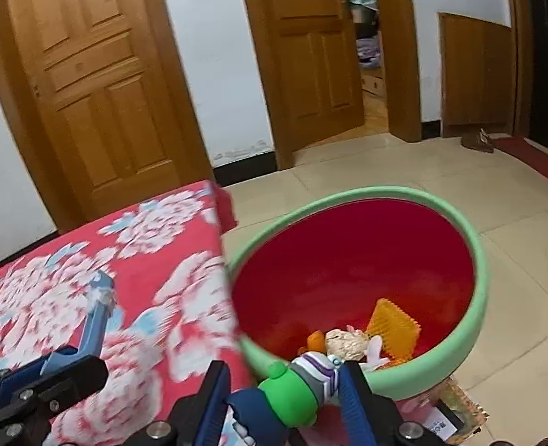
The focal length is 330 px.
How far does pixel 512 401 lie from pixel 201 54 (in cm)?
177.6

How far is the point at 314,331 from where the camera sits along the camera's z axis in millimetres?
445

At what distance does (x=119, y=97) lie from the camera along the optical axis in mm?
1577

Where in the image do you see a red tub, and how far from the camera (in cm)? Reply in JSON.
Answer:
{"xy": [478, 300], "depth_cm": 19.8}

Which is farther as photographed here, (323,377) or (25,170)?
(25,170)

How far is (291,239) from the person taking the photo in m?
0.375

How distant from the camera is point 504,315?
0.741 metres

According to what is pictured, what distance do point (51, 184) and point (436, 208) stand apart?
1.871 m

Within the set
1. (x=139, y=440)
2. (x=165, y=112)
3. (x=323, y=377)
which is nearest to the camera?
(x=139, y=440)

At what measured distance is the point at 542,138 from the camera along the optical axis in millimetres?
1789

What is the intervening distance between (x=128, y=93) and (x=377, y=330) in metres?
1.736

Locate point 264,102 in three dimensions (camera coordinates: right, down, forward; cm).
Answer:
(-5.2, -63.8, 162.4)

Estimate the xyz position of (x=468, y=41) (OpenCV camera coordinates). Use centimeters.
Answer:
(121.1, -126.2, 159.8)

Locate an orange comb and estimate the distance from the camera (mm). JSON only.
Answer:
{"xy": [393, 330], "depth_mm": 408}

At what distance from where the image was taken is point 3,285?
0.357 m

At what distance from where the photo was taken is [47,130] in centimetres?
151.4

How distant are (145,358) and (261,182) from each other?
5.183ft

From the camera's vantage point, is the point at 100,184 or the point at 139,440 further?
the point at 100,184

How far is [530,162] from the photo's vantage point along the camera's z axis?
1.567 metres
